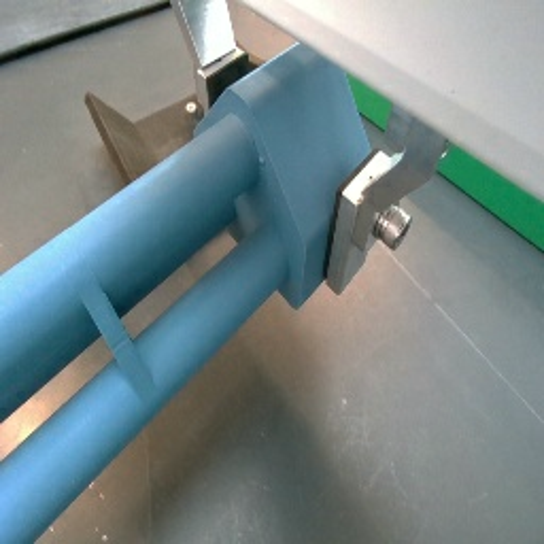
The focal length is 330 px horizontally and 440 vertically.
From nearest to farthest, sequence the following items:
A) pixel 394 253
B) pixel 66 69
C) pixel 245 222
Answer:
pixel 245 222 → pixel 394 253 → pixel 66 69

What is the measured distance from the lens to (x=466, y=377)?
6.92 inches

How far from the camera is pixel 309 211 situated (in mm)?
123

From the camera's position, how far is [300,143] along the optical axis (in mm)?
123

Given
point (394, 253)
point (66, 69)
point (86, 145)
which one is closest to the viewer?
point (394, 253)

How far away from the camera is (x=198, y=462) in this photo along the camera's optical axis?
15.9 centimetres

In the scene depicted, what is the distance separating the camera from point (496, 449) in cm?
15.8

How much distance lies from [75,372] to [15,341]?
0.104 metres

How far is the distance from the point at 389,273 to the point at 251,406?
0.352 ft

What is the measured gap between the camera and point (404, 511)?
0.147 metres

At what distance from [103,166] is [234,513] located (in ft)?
0.718

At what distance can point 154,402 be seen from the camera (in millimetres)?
107

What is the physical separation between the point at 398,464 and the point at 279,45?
32.4cm

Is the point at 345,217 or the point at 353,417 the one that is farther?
the point at 353,417

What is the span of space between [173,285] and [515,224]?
0.750 ft

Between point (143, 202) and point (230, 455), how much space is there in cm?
10.1

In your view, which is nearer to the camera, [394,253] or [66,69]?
[394,253]

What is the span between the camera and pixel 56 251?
9.7 centimetres

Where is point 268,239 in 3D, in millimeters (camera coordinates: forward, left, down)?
(131, -1, -10)

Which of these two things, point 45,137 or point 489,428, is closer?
point 489,428

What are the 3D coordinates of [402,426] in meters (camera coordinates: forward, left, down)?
(0.164, -0.068, 0.058)

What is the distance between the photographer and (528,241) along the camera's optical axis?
0.219 metres

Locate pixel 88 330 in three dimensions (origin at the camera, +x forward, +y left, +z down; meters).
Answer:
(0.100, 0.054, 0.013)
